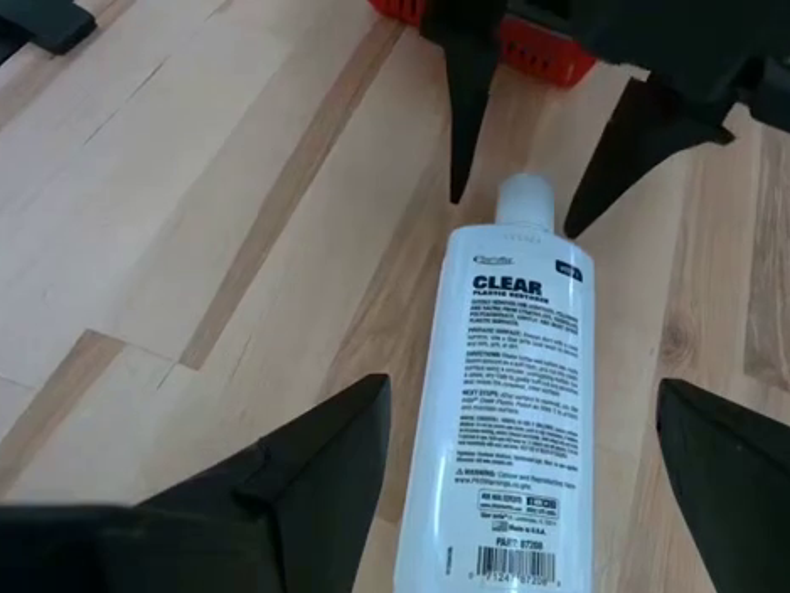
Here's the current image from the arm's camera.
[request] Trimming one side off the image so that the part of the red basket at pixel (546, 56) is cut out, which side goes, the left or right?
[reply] right
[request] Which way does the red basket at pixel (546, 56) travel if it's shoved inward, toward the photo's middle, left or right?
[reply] left
